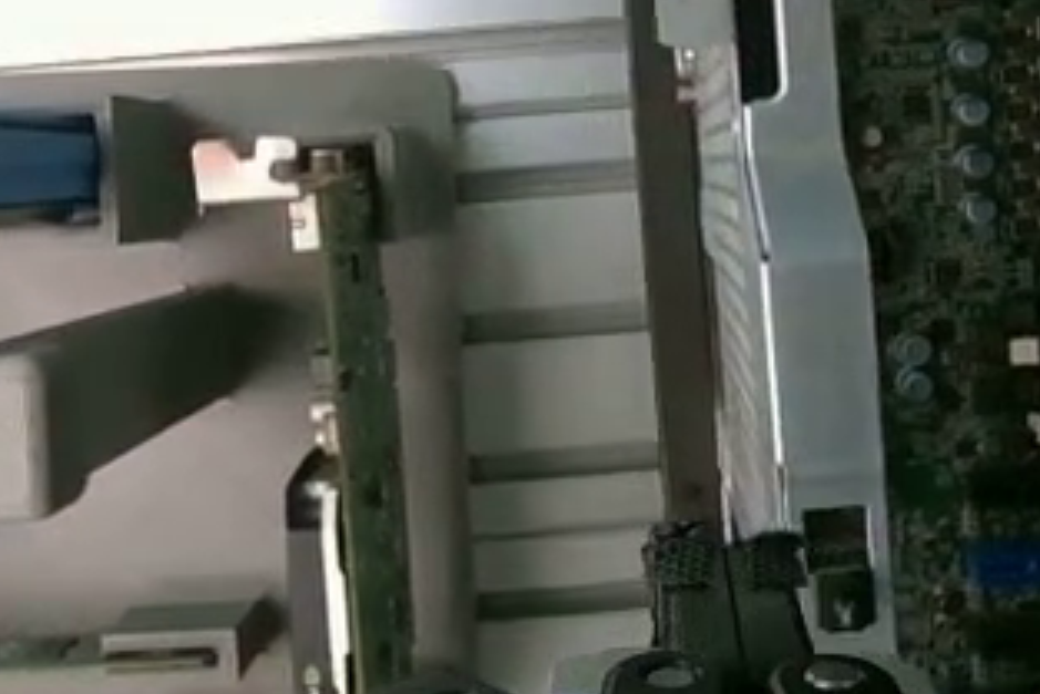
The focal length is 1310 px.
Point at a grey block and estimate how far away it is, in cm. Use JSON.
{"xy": [8, 423], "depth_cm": 22.3}
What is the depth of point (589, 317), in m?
0.371
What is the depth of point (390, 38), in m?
0.368
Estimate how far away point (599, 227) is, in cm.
37.1
